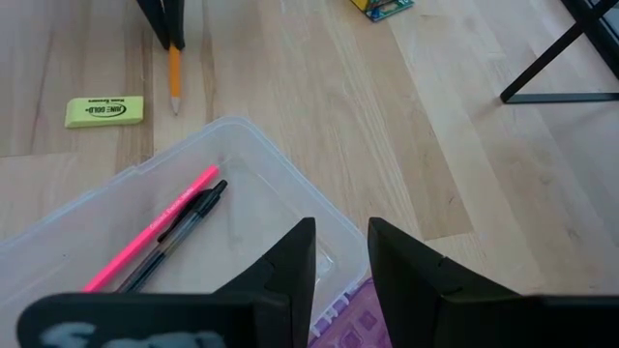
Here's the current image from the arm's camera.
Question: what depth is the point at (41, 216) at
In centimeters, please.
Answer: About 18.5 cm.

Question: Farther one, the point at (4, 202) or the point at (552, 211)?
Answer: The point at (552, 211).

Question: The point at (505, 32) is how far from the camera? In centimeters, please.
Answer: About 37.8 cm.

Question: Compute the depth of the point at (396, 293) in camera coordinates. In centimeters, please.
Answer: About 8.0 cm.

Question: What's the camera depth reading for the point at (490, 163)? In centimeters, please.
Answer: About 28.4 cm.

